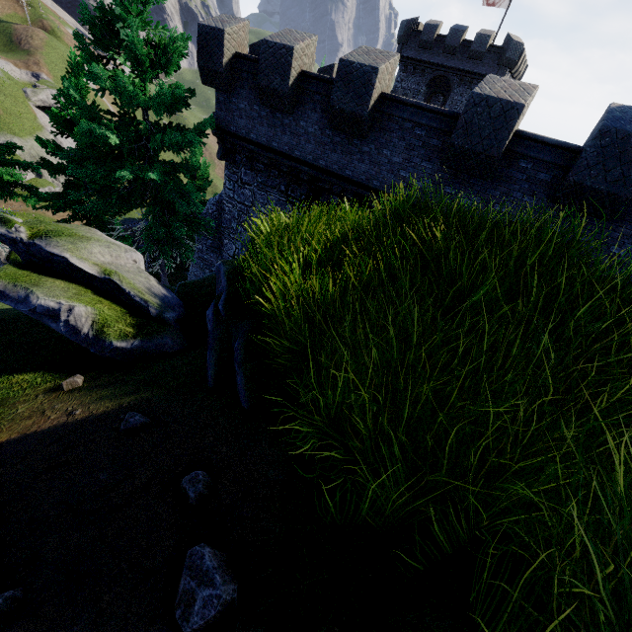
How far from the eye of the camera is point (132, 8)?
9531 mm

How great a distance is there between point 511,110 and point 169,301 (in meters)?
9.05

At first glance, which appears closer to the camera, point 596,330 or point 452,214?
point 596,330

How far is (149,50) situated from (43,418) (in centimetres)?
1168

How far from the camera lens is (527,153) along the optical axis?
823cm

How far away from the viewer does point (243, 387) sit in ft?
10.5

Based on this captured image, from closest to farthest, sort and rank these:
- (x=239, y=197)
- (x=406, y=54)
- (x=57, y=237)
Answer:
(x=57, y=237) < (x=239, y=197) < (x=406, y=54)

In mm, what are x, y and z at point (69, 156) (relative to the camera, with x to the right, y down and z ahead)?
(-8845, -5725, 11344)

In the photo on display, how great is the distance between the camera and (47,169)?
47.4 feet

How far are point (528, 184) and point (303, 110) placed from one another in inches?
298

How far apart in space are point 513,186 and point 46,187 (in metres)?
43.1

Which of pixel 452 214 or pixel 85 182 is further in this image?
pixel 85 182

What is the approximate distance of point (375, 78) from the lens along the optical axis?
900 centimetres

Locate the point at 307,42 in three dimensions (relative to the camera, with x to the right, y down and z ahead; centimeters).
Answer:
(-27, -880, 1019)

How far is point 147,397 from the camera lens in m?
3.42

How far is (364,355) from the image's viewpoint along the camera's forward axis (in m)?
2.62

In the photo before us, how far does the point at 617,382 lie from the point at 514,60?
38.8 m

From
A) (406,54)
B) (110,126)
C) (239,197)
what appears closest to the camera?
(110,126)

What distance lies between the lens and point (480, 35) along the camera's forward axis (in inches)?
1124

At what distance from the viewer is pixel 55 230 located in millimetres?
5141

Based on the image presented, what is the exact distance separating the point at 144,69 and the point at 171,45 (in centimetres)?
118

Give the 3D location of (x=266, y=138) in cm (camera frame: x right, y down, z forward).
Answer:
(-193, -686, 1223)

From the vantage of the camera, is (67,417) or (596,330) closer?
(596,330)
